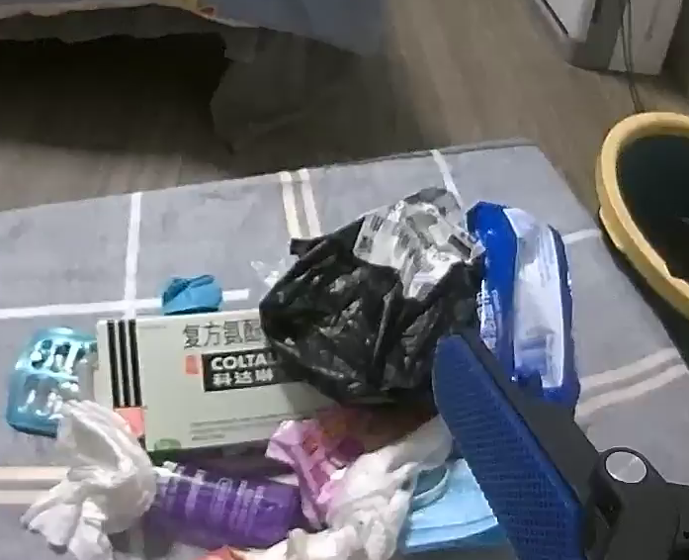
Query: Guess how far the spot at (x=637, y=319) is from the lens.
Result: 0.412 m
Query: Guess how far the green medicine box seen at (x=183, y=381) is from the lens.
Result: 0.303 m
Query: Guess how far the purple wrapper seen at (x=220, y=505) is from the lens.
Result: 0.283 m
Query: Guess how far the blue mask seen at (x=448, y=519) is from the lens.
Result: 0.300 m
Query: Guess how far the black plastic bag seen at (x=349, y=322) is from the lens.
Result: 0.323 m
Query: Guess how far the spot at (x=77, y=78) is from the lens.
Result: 0.918 m
